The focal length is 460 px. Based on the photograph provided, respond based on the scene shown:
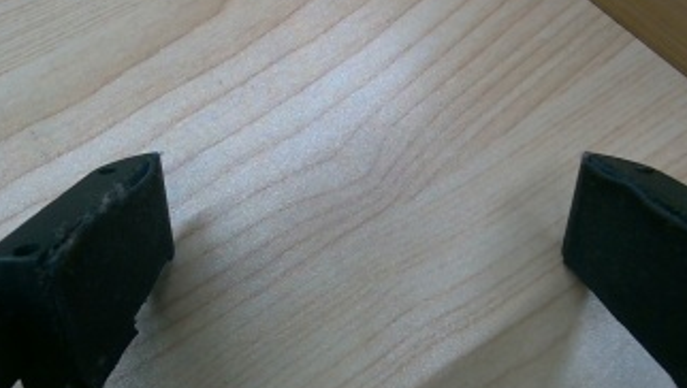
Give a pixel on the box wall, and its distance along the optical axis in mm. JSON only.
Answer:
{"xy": [675, 7], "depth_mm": 109}

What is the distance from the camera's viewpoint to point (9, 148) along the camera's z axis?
102mm

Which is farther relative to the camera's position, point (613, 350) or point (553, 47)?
point (553, 47)

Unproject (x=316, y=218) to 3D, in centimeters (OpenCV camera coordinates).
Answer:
(-0.6, 0.5, 9.8)

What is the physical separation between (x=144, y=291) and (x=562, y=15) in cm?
12.2

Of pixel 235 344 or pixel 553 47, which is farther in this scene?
pixel 553 47

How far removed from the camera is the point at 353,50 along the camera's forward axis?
11.7 centimetres

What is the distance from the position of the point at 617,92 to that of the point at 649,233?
0.187 ft

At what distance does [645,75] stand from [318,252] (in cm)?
9.4

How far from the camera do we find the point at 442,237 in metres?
0.10

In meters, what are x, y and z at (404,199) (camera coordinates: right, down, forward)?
(0.013, 0.001, 0.101)

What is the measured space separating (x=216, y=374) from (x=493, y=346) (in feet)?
0.17

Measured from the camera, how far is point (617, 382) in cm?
8.7

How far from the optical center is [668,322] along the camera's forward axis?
7.0cm

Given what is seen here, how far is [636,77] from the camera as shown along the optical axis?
0.12 m

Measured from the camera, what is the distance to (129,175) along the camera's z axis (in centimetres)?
7.7

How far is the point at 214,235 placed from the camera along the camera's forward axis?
0.10m

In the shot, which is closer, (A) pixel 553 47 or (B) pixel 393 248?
(B) pixel 393 248
